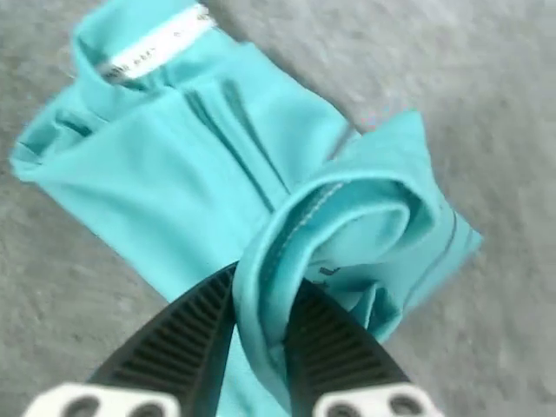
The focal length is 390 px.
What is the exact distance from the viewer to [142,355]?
8.6cm

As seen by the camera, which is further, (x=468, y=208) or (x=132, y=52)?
(x=468, y=208)

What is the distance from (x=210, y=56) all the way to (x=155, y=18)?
2.5 centimetres

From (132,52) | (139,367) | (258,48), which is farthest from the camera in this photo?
(258,48)

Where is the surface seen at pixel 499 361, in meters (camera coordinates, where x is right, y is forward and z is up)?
(0.120, 0.221, -0.086)

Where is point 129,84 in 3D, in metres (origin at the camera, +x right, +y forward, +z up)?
(-0.066, 0.165, 0.052)

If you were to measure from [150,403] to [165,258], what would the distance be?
115 mm

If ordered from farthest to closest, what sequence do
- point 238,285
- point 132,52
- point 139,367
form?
point 132,52
point 238,285
point 139,367

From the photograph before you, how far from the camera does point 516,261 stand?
0.212 m

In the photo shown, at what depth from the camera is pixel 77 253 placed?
20.2cm

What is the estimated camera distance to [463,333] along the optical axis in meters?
0.218

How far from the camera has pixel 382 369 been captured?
85mm

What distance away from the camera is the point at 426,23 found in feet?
0.624

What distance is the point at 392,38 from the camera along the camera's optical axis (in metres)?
0.190

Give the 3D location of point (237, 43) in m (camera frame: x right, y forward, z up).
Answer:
(-0.021, 0.170, 0.071)

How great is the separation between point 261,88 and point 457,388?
0.195 meters

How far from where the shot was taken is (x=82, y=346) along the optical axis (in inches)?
8.26

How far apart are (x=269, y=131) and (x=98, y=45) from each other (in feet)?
0.250

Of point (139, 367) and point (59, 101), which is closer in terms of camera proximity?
point (139, 367)

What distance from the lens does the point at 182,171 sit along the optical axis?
171 millimetres

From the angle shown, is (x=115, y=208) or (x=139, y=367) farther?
(x=115, y=208)

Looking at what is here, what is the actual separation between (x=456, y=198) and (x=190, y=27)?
15.2 centimetres

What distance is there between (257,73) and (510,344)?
0.199 meters
